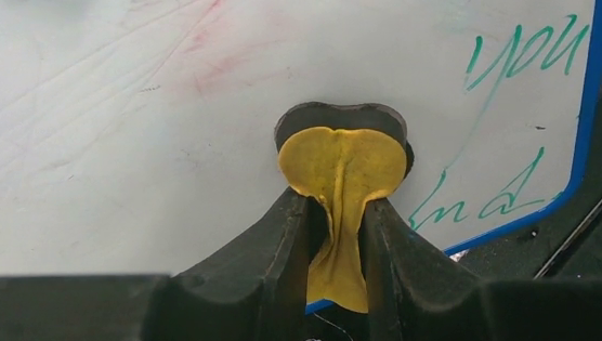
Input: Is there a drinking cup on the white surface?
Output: No, there isn't
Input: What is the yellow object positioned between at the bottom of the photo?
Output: It is between the two black fingers of the gripper.
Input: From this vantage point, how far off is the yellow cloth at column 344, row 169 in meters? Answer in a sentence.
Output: The yellow cloth at column 344, row 169 sits 0.124 meters from the camera.
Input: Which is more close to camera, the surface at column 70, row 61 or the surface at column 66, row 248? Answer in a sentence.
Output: Comparing the surface at column 70, row 61 with the surface at column 66, row 248, the nearer to the camera is the surface at column 70, row 61.
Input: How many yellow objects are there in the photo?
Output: One
